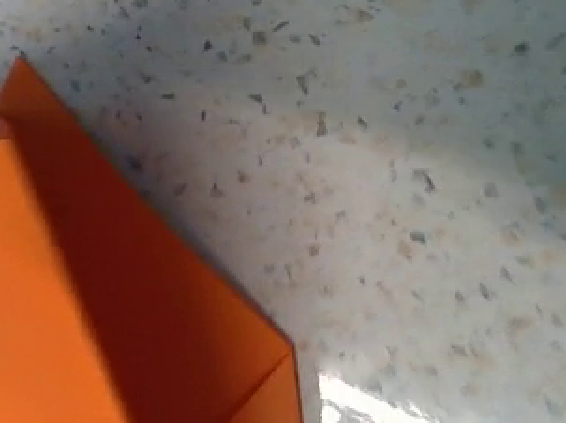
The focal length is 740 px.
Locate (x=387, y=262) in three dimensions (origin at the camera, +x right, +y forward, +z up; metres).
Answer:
(0.019, 0.141, -0.010)

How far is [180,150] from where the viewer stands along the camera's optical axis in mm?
156

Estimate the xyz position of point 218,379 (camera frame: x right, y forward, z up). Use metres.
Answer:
(-0.014, 0.151, -0.034)

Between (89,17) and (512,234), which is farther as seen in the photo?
(89,17)

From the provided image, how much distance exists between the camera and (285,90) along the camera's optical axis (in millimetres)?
143

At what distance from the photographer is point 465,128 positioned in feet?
0.429

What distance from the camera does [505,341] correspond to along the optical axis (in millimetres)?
135

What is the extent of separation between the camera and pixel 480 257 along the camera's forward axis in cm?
13.4

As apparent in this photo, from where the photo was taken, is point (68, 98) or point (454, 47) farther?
point (68, 98)

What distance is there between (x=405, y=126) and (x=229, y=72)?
37 millimetres

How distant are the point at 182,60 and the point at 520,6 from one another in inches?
2.57

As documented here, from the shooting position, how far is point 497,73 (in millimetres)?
127

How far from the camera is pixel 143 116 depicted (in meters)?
0.158

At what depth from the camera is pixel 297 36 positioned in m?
0.140

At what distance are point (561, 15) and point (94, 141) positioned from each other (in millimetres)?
99

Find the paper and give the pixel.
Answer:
(139, 360)

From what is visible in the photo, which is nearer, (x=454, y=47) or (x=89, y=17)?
(x=454, y=47)

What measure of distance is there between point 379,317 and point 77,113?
0.081 meters
